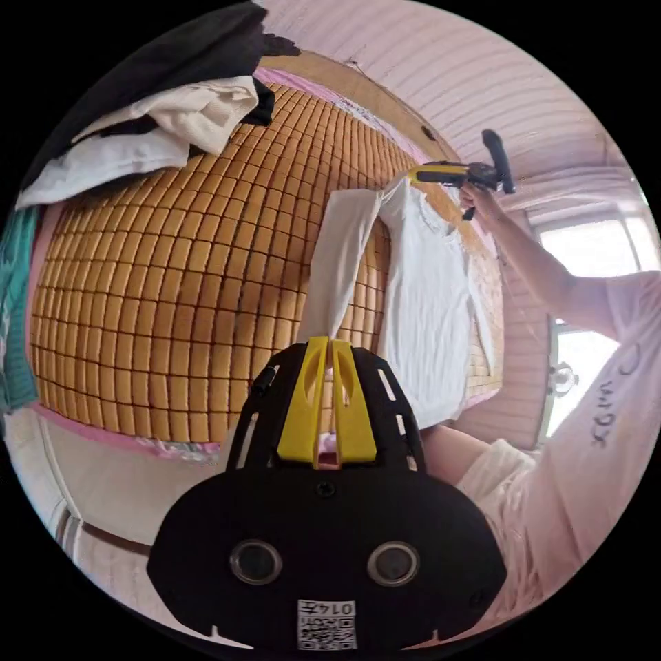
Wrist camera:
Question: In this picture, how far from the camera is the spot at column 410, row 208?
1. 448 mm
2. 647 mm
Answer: 1

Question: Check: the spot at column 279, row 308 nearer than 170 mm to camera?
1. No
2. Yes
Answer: 1

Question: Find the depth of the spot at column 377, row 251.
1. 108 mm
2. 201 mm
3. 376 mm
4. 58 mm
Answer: 3

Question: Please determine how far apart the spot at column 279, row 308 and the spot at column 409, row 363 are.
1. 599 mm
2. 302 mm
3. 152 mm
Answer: 2

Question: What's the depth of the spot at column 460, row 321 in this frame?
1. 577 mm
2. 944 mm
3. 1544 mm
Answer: 1

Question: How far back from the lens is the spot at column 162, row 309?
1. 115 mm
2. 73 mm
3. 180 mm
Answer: 3

